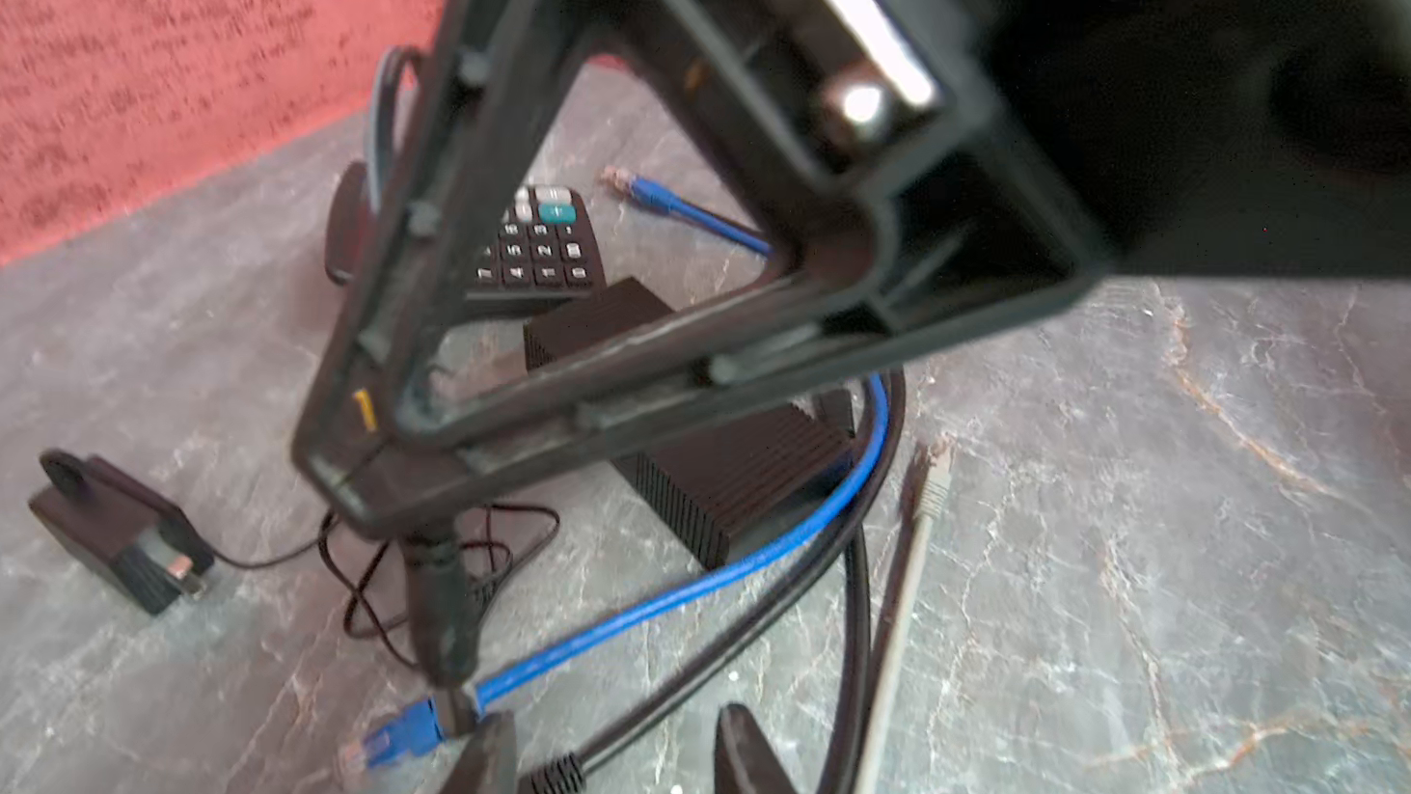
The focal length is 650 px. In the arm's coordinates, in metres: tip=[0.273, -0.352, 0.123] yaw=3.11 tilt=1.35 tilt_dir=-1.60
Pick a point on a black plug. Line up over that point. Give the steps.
Black plug: at (116, 523)
Where the gripper would land: below the image
Error right in the image: about -0.170 m
Error up in the image: about 0.104 m
Image right, in the arm's axes = (cos(yaw), sin(yaw)) = (cos(3.11), sin(3.11)) = (-1.000, 0.032)
Image up, in the arm's axes = (-sin(yaw), cos(yaw)) = (-0.032, -1.000)
Move = error right * image right + error up * image up = -0.170 * (-1.000, 0.032) + 0.104 * (-0.032, -1.000) = (0.167, -0.109) m
New position = tip + move = (0.273, -0.352) + (0.167, -0.109) = (0.440, -0.461) m
Distance to move = sqrt(0.167^2 + (-0.109)^2) = 0.199 m
Lined up before moving (within 0.02 m)? 0.199 >= 0.02, so no
